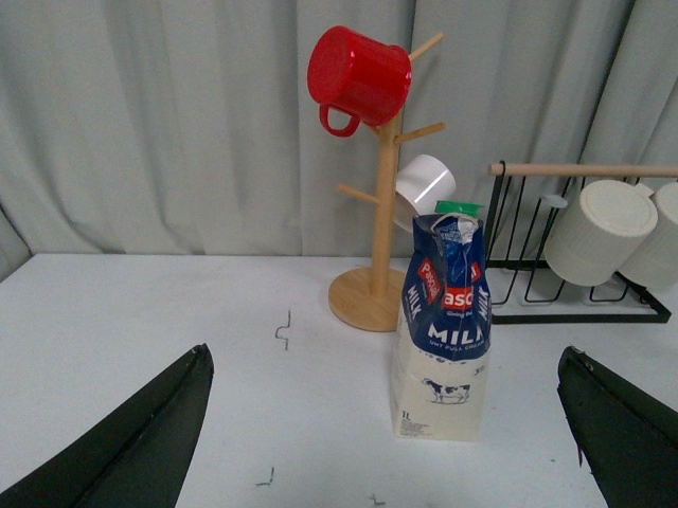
- can see the milk: Yes.
